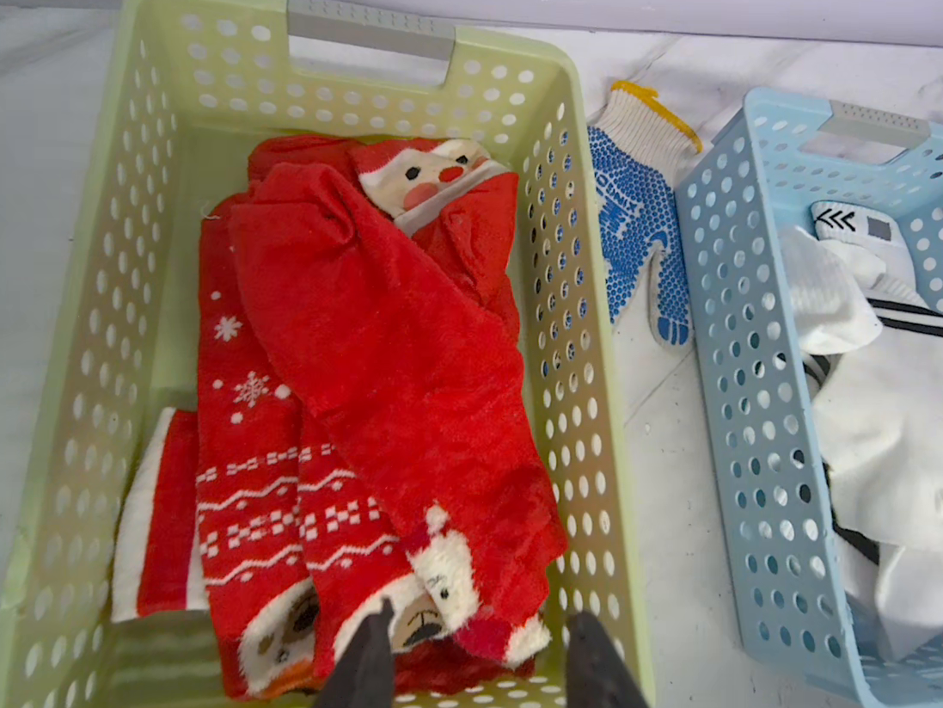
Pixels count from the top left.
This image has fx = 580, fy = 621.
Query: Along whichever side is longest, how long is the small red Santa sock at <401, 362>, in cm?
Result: 18.3 cm
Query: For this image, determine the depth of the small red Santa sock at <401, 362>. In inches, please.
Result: 9.5 in
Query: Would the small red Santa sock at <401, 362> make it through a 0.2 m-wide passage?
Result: yes
